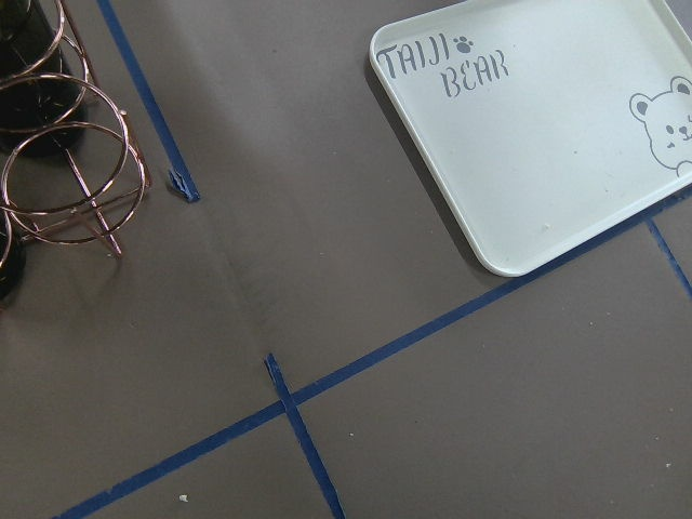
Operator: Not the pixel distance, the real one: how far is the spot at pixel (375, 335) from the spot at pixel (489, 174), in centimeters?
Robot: Just about 19.2 centimeters.
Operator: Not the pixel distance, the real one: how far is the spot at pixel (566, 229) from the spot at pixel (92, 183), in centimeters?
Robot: Just about 41.7 centimeters.
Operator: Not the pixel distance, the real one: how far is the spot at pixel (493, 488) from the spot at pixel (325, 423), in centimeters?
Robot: Just about 14.7 centimeters.
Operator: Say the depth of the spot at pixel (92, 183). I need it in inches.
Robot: It's 15.3 inches away.
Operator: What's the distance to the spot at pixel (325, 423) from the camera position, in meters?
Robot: Roughly 0.387 meters.
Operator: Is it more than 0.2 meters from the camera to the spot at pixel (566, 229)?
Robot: yes
